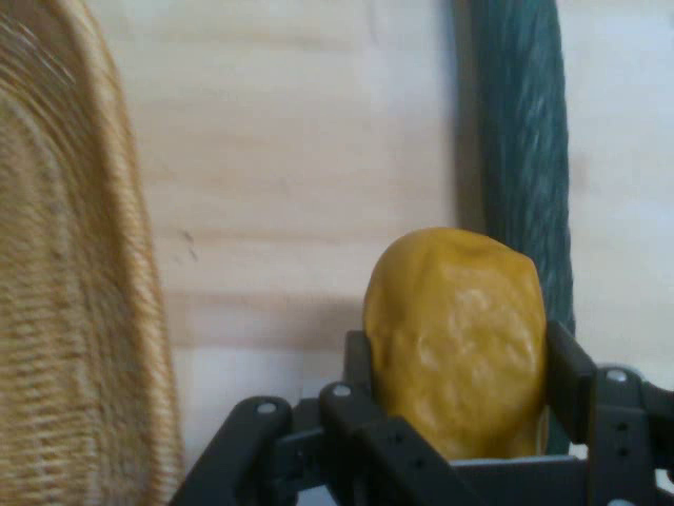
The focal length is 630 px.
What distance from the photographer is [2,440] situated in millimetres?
262

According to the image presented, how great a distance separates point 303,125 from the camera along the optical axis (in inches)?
11.91

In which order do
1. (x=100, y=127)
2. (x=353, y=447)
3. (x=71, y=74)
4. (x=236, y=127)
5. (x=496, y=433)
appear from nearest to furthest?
(x=353, y=447) < (x=496, y=433) < (x=100, y=127) < (x=71, y=74) < (x=236, y=127)

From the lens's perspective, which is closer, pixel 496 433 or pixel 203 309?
pixel 496 433

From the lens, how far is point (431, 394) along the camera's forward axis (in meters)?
0.153

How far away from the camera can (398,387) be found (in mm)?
155

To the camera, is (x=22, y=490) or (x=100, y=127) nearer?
(x=100, y=127)

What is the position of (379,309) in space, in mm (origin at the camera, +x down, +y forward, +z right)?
(16, 174, 11)

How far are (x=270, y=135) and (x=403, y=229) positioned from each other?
0.253ft

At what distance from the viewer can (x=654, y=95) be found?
0.316 m

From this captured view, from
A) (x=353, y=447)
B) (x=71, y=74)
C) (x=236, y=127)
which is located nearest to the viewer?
(x=353, y=447)

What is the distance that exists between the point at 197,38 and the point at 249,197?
3.33 inches

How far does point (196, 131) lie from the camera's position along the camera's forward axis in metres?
0.299

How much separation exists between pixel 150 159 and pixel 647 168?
9.23 inches

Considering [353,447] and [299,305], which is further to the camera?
[299,305]

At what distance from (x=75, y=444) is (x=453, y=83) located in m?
0.234

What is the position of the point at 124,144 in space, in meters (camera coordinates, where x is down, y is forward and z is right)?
(-0.037, 0.219, -0.073)

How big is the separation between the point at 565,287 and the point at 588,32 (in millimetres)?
144

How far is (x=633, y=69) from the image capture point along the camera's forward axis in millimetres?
319

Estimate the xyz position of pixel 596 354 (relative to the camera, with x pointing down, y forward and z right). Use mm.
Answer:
(46, 287, 116)

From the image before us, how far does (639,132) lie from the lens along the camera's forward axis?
1.022 ft

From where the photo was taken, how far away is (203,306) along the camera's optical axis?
28.1 centimetres

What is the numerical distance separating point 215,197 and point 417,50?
0.123 metres
